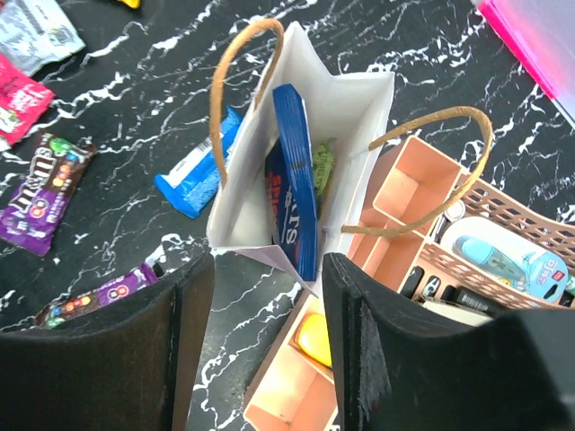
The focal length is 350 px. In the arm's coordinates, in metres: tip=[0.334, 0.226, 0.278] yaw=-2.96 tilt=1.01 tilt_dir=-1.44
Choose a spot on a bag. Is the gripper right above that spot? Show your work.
Bag: at (348, 105)
Going straight down, the gripper lands at: (257, 262)
Error right in the image ≈ 0.061 m
Error up in the image ≈ 0.111 m
Image right, in the arm's axes = (cos(yaw), sin(yaw)) = (cos(-2.96), sin(-2.96)) = (-0.984, -0.181)
Image up, in the arm's axes = (-sin(yaw), cos(yaw)) = (0.181, -0.984)
Move = error right · image right + error up · image up = 0.061 · (-0.984, -0.181) + 0.111 · (0.181, -0.984) = (-0.040, -0.120) m
Goal = tip + move = (0.334, 0.226) + (-0.040, -0.120) = (0.294, 0.106) m
Length of the move = √((-0.040)² + (-0.120)²) = 0.126 m
Lined up (within 0.02 m)? 0.126 ≥ 0.02, so no
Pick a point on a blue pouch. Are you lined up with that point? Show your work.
Blue pouch: at (190, 184)
Going straight down, the gripper lands at: (257, 262)
Error right in the image ≈ -0.074 m
Error up in the image ≈ 0.084 m
Image right, in the arm's axes = (cos(yaw), sin(yaw)) = (cos(-2.96), sin(-2.96)) = (-0.984, -0.181)
Image up, in the arm's axes = (-sin(yaw), cos(yaw)) = (0.181, -0.984)
Move = error right · image right + error up · image up = -0.074 · (-0.984, -0.181) + 0.084 · (0.181, -0.984) = (0.088, -0.069) m
Goal = tip + move = (0.334, 0.226) + (0.088, -0.069) = (0.422, 0.157) m
Length of the move = √(0.088² + (-0.069)²) = 0.112 m
Lined up (within 0.02 m)? 0.112 ≥ 0.02, so no
